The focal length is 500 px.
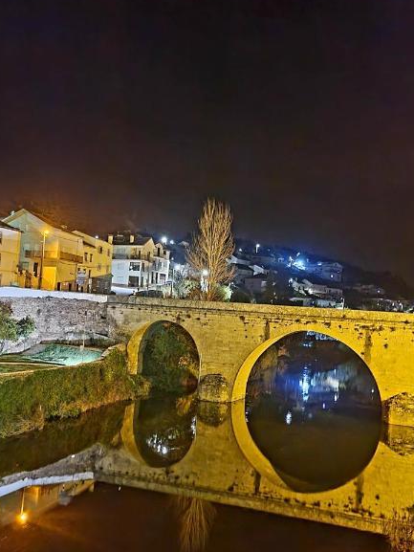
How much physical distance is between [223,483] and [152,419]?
938cm

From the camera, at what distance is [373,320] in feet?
88.9

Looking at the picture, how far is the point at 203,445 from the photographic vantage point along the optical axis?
75.3 feet

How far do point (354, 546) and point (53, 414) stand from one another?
1508 centimetres

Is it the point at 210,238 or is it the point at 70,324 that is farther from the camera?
the point at 210,238

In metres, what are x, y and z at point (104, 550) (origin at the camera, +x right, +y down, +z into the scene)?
(-2.58, 6.95, 12.55)

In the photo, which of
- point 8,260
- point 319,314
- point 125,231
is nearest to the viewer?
point 319,314

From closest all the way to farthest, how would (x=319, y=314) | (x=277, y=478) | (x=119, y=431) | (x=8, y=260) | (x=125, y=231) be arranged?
(x=277, y=478) → (x=119, y=431) → (x=319, y=314) → (x=8, y=260) → (x=125, y=231)

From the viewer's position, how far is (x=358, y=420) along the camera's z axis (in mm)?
28827

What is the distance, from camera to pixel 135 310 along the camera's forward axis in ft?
110

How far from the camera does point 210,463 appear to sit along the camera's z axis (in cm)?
2052

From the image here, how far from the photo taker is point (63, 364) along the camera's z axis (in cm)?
2627

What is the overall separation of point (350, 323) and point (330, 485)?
35.7 feet

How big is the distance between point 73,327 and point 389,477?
21.2 meters

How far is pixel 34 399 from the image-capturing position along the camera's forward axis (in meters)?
22.2

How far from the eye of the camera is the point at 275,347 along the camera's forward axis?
148ft

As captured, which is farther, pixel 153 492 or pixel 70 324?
pixel 70 324

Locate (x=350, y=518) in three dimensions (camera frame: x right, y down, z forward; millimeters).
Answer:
(4479, 7566, 15277)

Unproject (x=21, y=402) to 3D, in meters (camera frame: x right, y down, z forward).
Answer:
(-7.83, 5.37, 21.38)

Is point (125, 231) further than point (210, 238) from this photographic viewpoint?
Yes

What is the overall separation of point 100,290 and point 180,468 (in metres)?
32.0

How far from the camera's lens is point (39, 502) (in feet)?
50.0

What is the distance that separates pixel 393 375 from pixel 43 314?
21062mm
